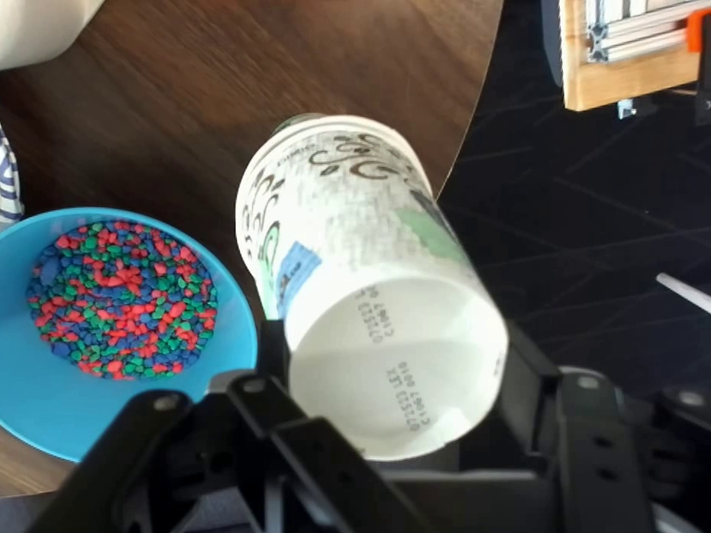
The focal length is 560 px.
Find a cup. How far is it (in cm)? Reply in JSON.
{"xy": [354, 256], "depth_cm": 14.8}
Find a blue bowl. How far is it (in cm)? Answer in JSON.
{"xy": [56, 405], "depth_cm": 36.7}
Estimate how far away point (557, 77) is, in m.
0.627
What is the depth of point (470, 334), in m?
0.149
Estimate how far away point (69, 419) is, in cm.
36.7
